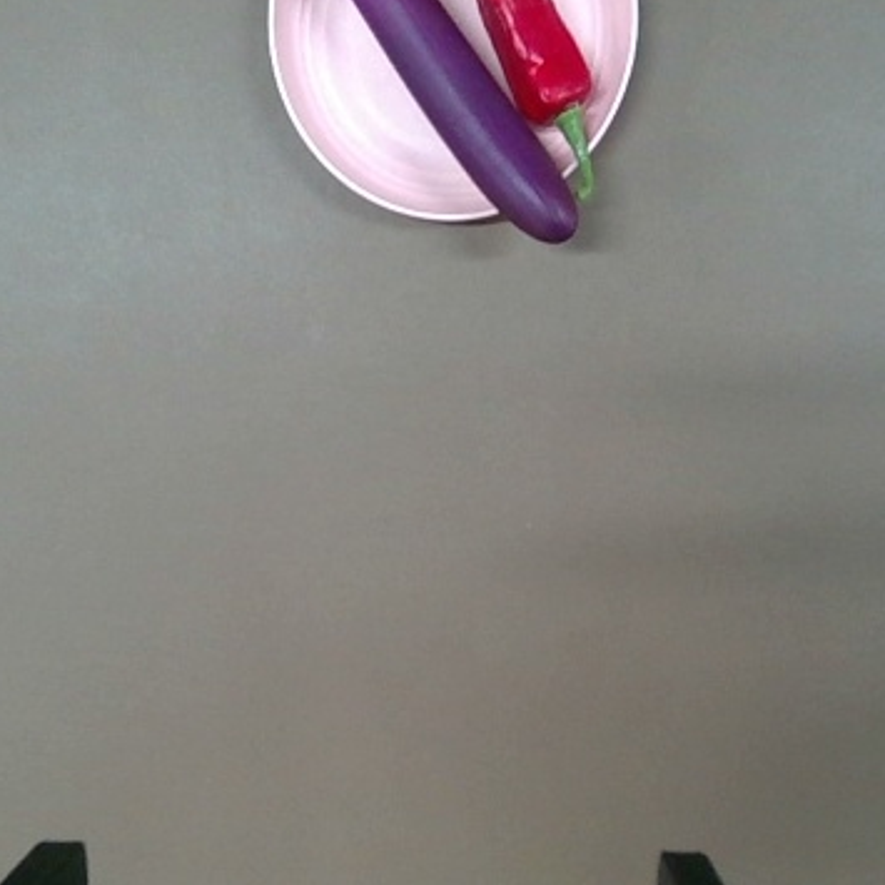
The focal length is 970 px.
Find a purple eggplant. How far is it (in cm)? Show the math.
Position in the image: (422, 43)
Edge pixels: (418, 101), (479, 58)
Size in the image = √((479 − 418)² + (101 − 58)²) = 75 px
Physical size ≈ 3.8 cm
Depth = focal length × physical size ÷ size in the image = 970 × 3.8 ÷ 75 = 49.1 cm
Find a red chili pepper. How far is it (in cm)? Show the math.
Position in the image: (544, 68)
Edge pixels: (505, 70), (574, 42)
Size in the image = √((574 − 505)² + (70 − 42)²) = 74 px
Physical size ≈ 3.9 cm
Depth = focal length × physical size ÷ size in the image = 970 × 3.9 ÷ 74 = 51.1 cm
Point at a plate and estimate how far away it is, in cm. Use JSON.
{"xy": [362, 125], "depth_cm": 54.5}
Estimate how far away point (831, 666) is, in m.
0.634
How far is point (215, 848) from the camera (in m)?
0.684
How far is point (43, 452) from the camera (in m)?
0.610
